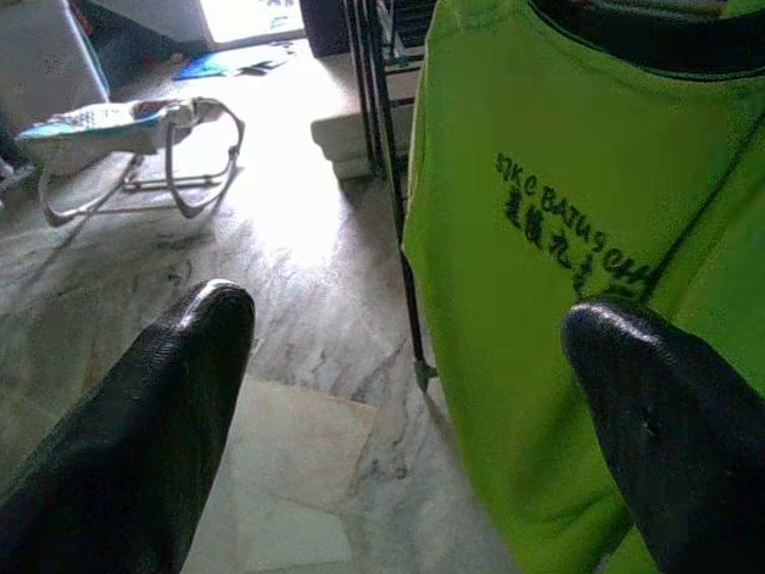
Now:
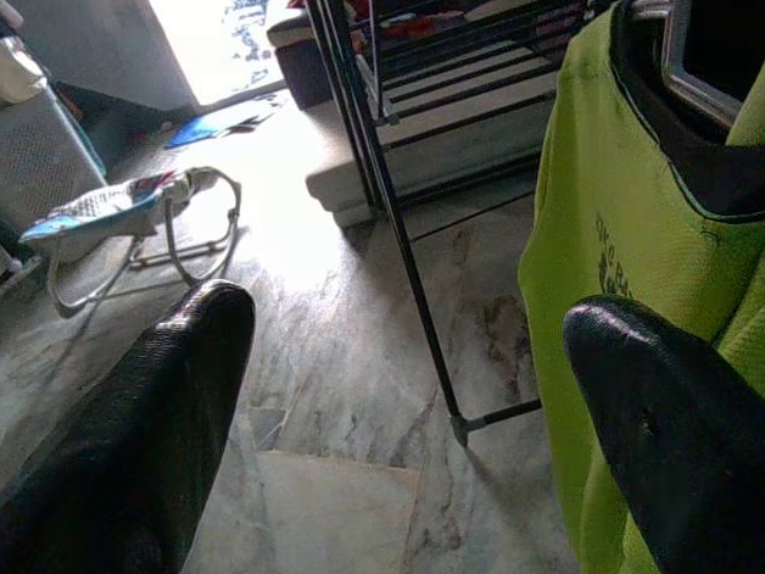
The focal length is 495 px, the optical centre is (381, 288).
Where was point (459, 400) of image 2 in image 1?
[426, 350]
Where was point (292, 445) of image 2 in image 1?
[261, 371]
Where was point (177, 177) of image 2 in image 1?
[182, 102]
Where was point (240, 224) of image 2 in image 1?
[239, 164]
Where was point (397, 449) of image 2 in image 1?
[360, 386]
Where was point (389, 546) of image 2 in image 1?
[338, 470]
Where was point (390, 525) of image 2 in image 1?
[342, 452]
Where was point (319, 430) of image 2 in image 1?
[288, 361]
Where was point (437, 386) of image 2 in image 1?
[407, 335]
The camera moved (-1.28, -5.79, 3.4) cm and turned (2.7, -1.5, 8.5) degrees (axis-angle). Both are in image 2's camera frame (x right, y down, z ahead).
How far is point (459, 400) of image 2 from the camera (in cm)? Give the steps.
Match in image 1: (426, 350)
Lens distortion: small
Corrected for the turn = (426, 350) rotated by (-2.7, 1.5, -8.5) degrees = (450, 366)
Disparity in y = 366 - 400 = -34 px
Pixels from centre = 366 - 288 = 78 px
Depth = (focal length * move down - pixels from centre * move ahead) / disparity = (495 * (-5.79) - 78 * 3.4) / (-34) = (-2866.05 - 265.2) / (-34) = -3131.25 / (-34) = 92.1 cm
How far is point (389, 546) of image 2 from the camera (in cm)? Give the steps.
Match in image 1: (338, 470)
Lens distortion: small
Corrected for the turn = (338, 470) rotated by (-2.7, 1.5, -8.5) degrees = (380, 500)
Disparity in y = 500 - 546 = -46 px
Pixels from centre = 500 - 288 = 212 px
Depth = (focal length * move down - pixels from centre * move ahead) / disparity = (495 * (-5.79) - 212 * 3.4) / (-46) = (-2866.05 - 720.8) / (-46) = -3586.85 / (-46) = 78.0 cm
